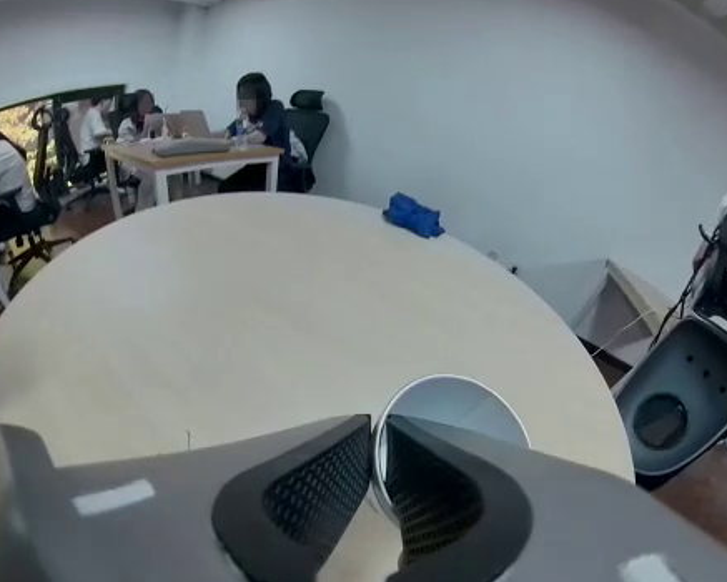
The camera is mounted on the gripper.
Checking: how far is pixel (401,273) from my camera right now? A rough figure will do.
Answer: 42cm from the camera.
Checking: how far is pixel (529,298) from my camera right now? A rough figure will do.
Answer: 45cm from the camera.
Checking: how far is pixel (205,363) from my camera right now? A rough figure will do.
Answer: 22cm from the camera.
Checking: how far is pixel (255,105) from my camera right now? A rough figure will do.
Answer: 125cm from the camera.
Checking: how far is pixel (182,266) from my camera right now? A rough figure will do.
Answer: 32cm from the camera.
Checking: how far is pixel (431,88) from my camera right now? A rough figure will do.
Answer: 126cm from the camera.
